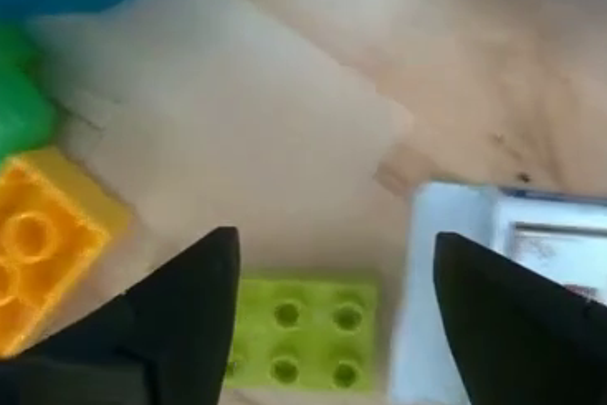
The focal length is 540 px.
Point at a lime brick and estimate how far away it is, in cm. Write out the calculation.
Position in the image: (301, 331)
Opposite edges: (299, 389), (305, 277)
Size in the image = sqrt((305 - 299)^2 + (389 - 277)^2) = 112 px
Actual size ≈ 3.1 cm
Distance = focal length * actual size / size in the image = 540 * 3.1 / 112 = 14.9 cm
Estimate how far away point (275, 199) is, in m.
0.15
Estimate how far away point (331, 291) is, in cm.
14.6
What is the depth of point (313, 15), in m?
0.14
